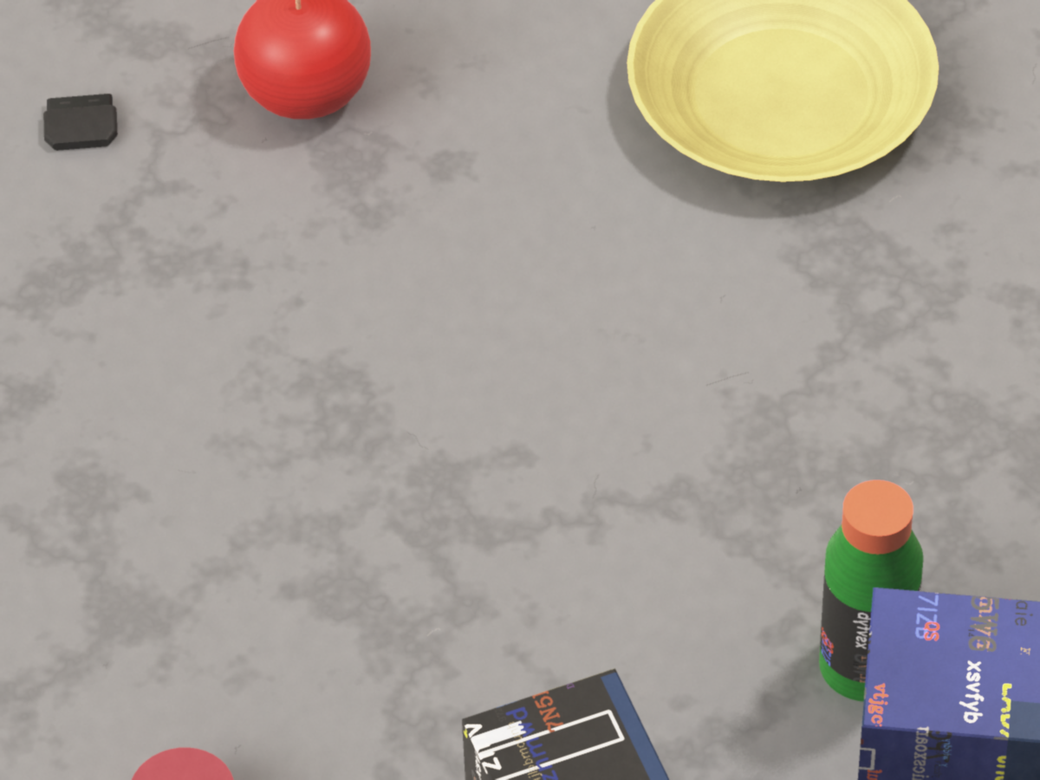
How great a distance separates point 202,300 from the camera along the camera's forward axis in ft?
6.704

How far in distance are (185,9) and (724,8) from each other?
0.906 ft

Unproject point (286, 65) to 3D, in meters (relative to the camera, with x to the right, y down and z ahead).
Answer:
(-0.114, -0.159, 2.070)

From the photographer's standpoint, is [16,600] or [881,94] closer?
[16,600]

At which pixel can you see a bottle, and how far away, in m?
(859,568), 1.821 m

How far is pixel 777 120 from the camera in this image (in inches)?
82.80

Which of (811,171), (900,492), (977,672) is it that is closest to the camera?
(977,672)

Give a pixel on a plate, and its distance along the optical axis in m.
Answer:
(783,81), 2.119 m

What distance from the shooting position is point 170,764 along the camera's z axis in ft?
6.059

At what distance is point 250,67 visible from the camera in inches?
81.89

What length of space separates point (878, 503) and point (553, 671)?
0.183m

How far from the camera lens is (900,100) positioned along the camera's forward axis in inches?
82.55

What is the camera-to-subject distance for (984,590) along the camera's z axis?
6.319 feet

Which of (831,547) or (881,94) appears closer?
(831,547)

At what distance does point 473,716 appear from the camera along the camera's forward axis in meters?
1.533

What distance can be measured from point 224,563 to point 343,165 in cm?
24.8

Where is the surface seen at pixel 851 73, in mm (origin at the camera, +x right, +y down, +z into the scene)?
(166, -159, 2122)

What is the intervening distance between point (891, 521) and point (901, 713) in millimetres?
184

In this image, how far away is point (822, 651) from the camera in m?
1.885
